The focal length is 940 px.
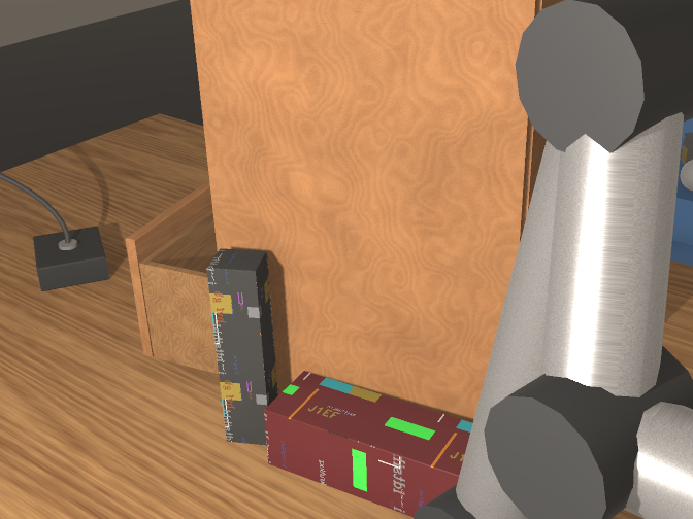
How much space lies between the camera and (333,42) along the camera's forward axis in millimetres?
771

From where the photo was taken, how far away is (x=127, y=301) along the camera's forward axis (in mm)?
1216

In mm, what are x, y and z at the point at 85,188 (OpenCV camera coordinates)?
(-424, -115, 1535)

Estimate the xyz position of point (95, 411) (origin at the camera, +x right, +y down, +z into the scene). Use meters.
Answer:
(-0.269, 0.163, 1.014)

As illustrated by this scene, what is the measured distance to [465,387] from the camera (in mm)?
874

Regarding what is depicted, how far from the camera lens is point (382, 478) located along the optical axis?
33.63 inches

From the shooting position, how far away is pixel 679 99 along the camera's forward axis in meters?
0.443

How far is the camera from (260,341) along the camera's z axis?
2.928 feet

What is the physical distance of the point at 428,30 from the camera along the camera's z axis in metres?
0.731

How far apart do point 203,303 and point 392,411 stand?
9.72 inches

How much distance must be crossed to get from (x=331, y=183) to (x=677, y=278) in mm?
601

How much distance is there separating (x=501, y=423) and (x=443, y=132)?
1.146ft

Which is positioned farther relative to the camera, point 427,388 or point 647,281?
point 427,388

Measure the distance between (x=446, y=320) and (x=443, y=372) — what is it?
57 millimetres

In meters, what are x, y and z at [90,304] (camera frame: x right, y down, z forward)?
(-0.328, 0.057, 1.212)

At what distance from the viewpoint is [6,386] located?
3.474 ft

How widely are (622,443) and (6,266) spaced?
3.482 feet

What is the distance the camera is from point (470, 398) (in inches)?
34.53

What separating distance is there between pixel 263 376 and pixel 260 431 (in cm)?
7.0
